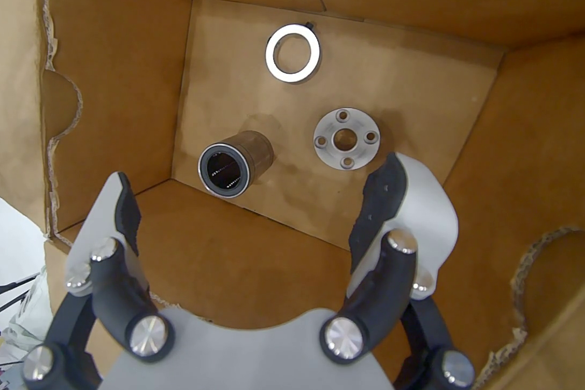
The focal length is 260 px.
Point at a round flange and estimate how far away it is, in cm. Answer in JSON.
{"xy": [345, 135], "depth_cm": 23.1}
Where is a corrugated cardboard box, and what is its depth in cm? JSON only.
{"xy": [121, 16], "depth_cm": 20.6}
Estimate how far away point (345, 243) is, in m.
0.272
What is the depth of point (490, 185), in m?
0.155
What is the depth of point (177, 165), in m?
0.335
